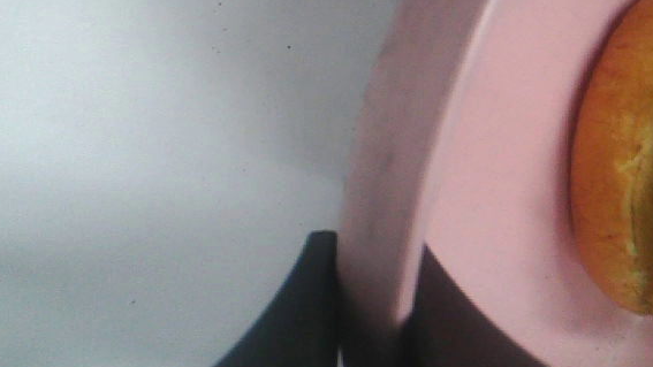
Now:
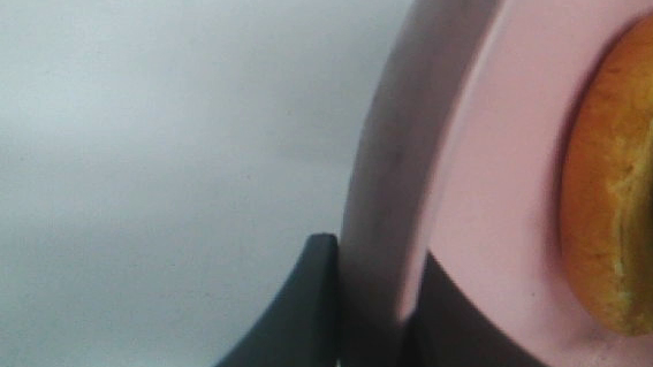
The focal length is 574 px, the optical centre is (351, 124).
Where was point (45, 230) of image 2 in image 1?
out of view
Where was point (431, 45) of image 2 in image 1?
moved
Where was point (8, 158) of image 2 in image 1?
out of view
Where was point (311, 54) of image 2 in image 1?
[7, 250]
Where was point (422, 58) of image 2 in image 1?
moved
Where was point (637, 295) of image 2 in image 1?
moved
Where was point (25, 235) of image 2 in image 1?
out of view
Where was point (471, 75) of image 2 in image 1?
moved
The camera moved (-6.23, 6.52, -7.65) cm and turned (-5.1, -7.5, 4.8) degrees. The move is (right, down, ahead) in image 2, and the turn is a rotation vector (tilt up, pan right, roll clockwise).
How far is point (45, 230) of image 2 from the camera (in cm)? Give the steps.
Match in image 1: out of view, so can't triangulate
Depth ≈ 22.5 cm
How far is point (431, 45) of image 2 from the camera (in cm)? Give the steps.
Match in image 1: it moved, so can't triangulate
Depth ≈ 8.2 cm
